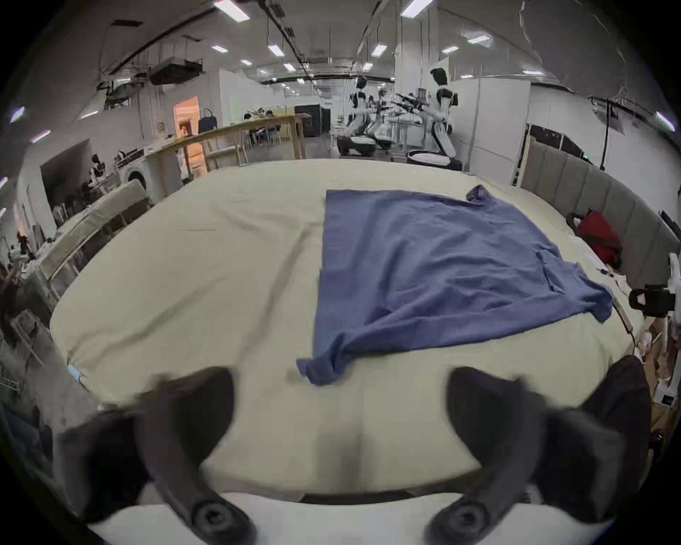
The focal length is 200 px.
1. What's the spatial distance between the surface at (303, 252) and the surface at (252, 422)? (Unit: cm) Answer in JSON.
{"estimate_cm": 24.2}
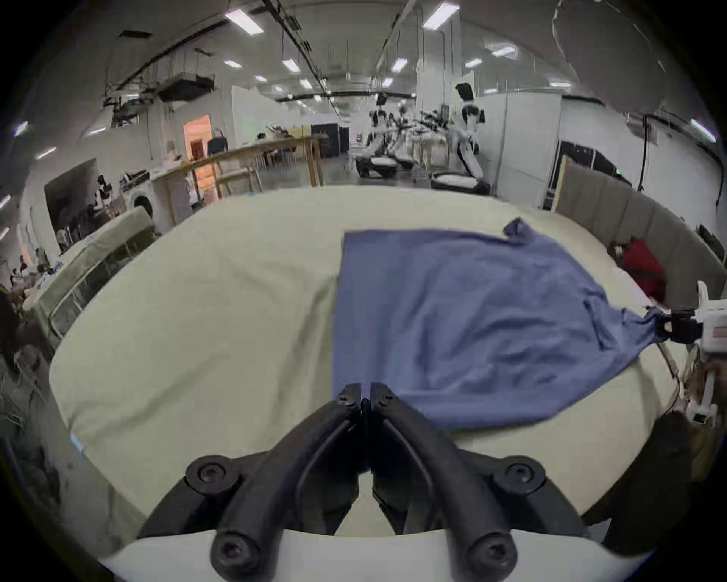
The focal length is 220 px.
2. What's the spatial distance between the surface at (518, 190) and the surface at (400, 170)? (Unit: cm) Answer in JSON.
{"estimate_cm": 260.9}
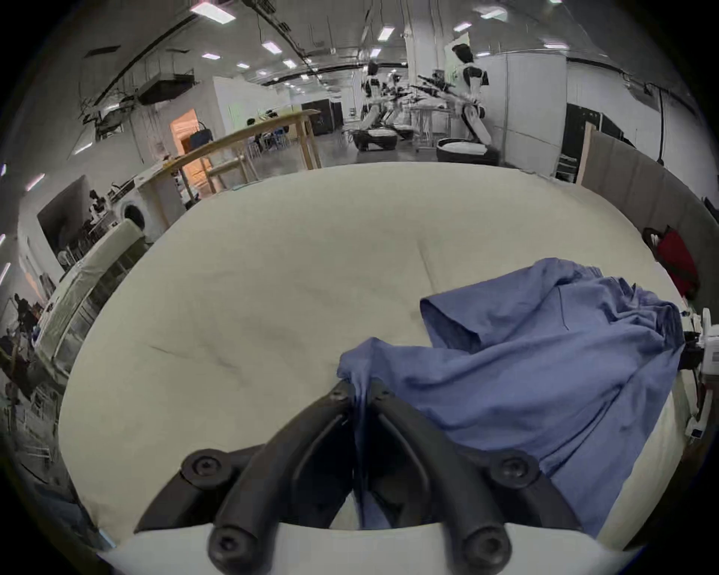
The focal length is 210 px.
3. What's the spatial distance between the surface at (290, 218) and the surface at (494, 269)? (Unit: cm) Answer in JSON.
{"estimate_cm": 41.4}
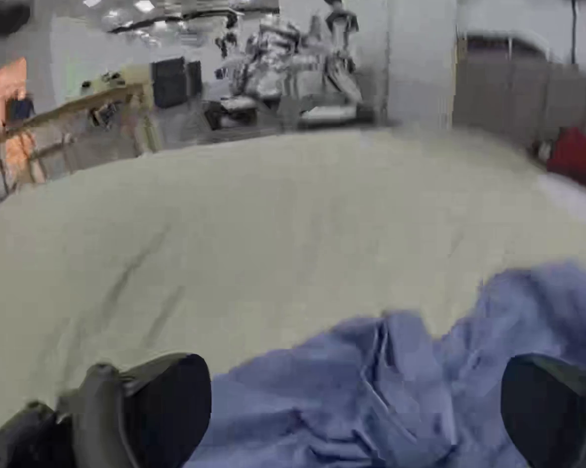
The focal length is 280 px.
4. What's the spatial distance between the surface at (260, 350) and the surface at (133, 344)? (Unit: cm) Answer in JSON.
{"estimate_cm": 13.2}
